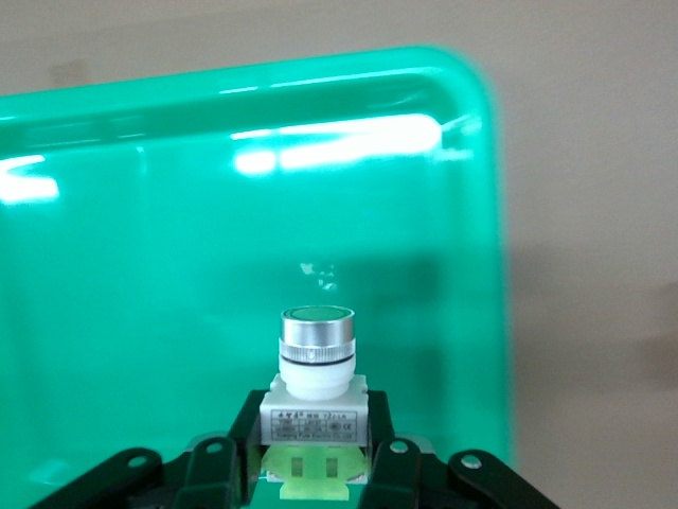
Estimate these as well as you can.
**Question:** Which is farther away in this picture, the green cap at <318, 314> or the surface at <39, 138>?
**Answer:** surface at <39, 138>

**Question:** How far is the green cap at <318, 314> from the tray floor at <149, 266>? I need it in centimeters. Just the number.
**Answer:** 14.5

**Question:** Depth of the tray floor at <149, 266> from the viewer? I need it in centimeters. Just the number.
**Answer:** 24.7

**Question:** How much distance separates the camera from the surface at <370, 226>? I need it in centimeters. Just the number.
**Answer:** 23.3

**Question:** Is the surface at <438, 389> in excess of 52 centimeters from the lens? Reply YES or NO.
**Answer:** NO

**Question:** need distance the surface at <438, 389> to the surface at <39, 138>
I need it in centimeters. Just the number.
**Answer:** 27.2

